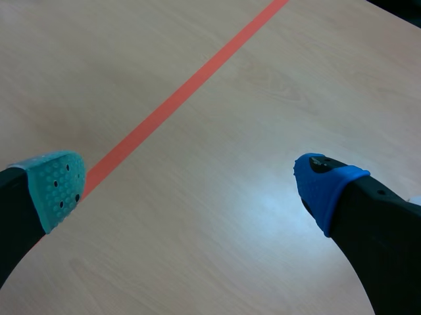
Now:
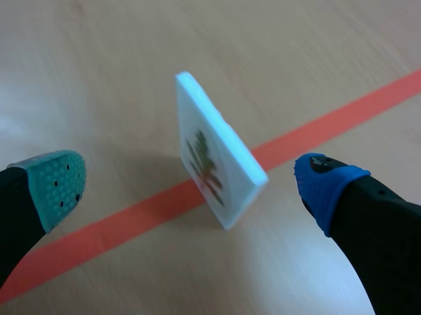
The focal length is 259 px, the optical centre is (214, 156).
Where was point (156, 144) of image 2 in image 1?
[85, 137]
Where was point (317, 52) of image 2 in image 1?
[166, 49]
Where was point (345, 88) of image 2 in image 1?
[189, 66]
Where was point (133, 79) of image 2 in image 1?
[54, 104]
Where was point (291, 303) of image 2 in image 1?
[189, 187]
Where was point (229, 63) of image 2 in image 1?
[113, 73]
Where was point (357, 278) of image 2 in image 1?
[218, 163]
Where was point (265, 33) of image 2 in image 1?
[130, 46]
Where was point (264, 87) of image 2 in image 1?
[140, 82]
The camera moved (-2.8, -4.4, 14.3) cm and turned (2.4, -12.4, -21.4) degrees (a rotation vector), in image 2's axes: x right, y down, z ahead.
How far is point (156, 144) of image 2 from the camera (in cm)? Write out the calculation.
Match in image 1: (85, 137)
Lens distortion: small
Corrected for the turn = (85, 137) rotated by (-2.4, 12.4, 21.4) degrees = (161, 116)
Parallax in y = 116 - 144 = -28 px
Pixels from centre = 116 - 156 = -40 px
Depth = (focal length · move down - pixels from centre · move ahead) / parallax = (259 · (-4.4) - (-40) · 14.3) / (-28) = (-1139.6 - (-572)) / (-28) = -567.6 / (-28) = 20.3 cm
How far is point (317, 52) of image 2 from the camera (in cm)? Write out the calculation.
Match in image 1: (166, 49)
Lens distortion: small
Corrected for the turn = (166, 49) rotated by (-2.4, 12.4, 21.4) degrees = (261, 62)
Parallax in x = 261 - 317 = -56 px
Pixels from centre = 261 - 214 = 47 px
Depth = (focal length · move right - pixels from centre · move ahead) / parallax = (259 · (-2.8) - 47 · 14.3) / (-56) = (-725.2 - 672.1) / (-56) = -1397.3 / (-56) = 25.0 cm
